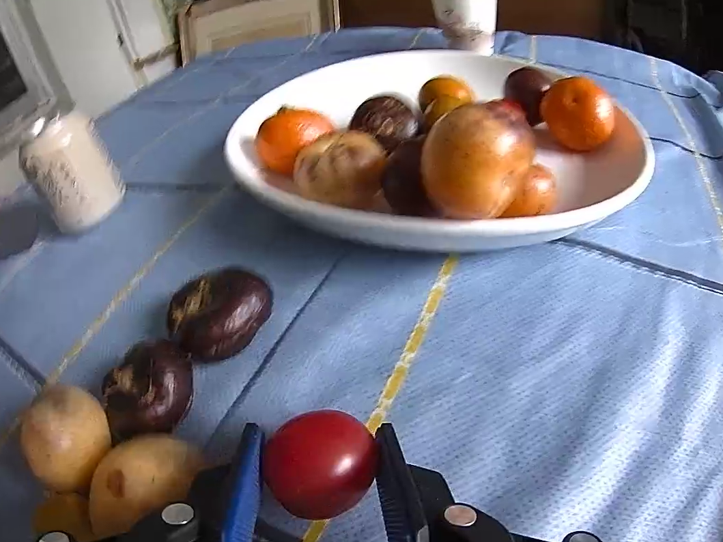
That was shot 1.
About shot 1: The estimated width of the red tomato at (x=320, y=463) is 3.2 centimetres.
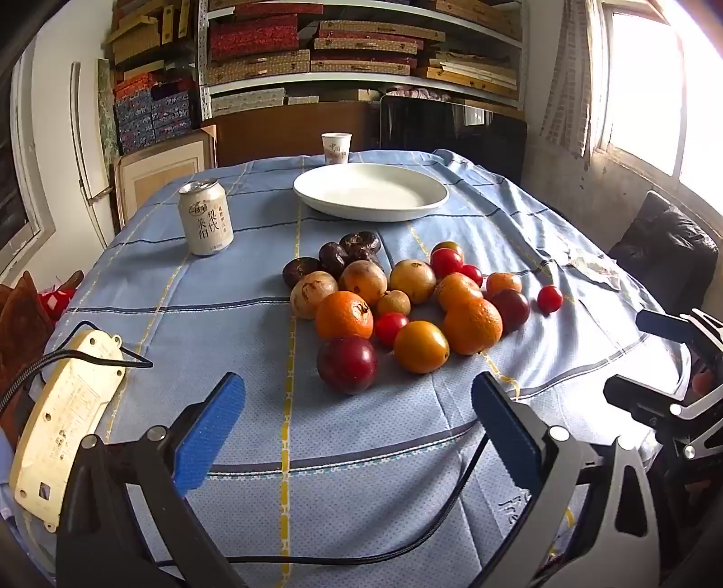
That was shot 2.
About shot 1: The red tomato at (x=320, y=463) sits 10.5 centimetres from the camera.
